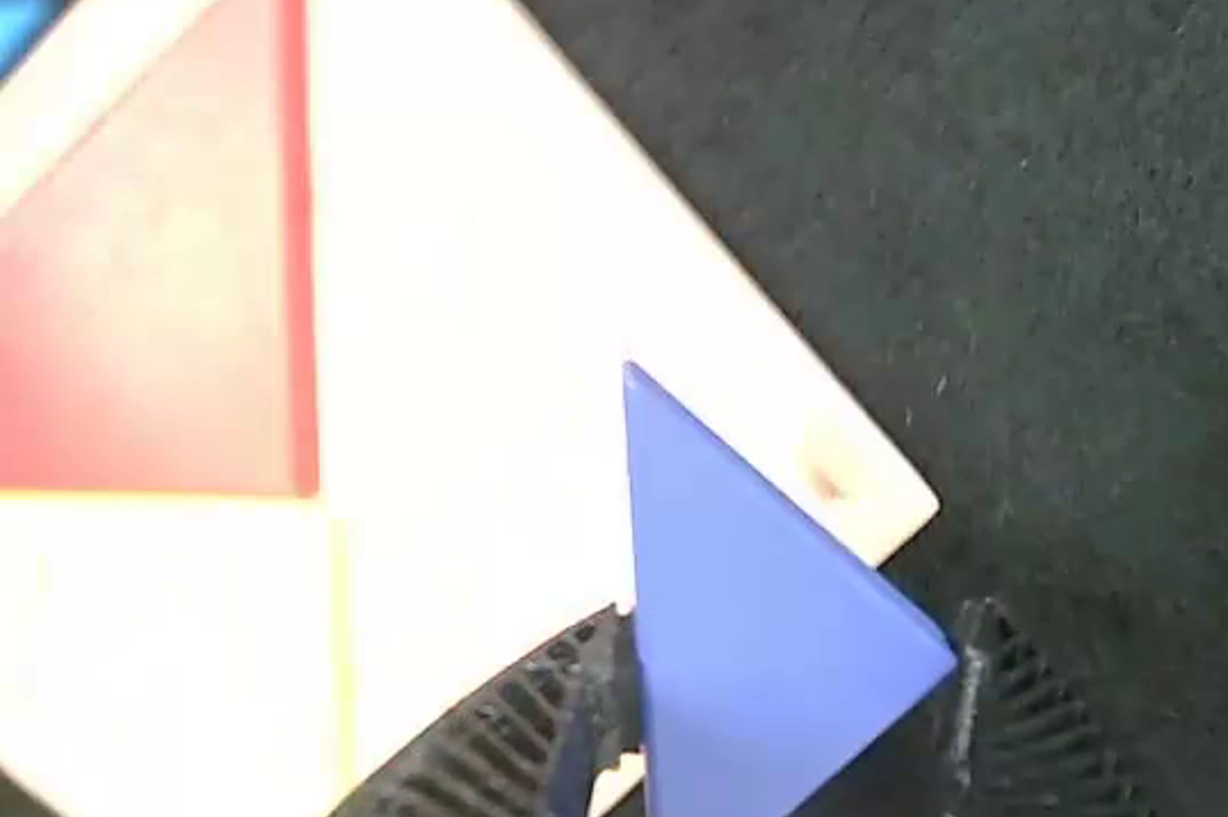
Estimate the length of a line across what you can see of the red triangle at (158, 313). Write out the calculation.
Real size ≈ 5.4 cm
Edge pixels: (158, 60), (158, 489)
Size in the image = 489 - 60 = 429 px
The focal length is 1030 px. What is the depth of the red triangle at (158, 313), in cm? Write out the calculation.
Depth = focal length · real size / size in the image = 1030 · 5.4 / 429 = 13.0 cm
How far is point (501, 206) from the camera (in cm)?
13.7
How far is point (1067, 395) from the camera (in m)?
0.15
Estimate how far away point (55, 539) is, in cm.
14.0
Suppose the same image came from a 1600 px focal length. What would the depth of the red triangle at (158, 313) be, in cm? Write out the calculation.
Depth = focal length · real size / size in the image = 1600 · 5.4 / 429 = 20.1 cm
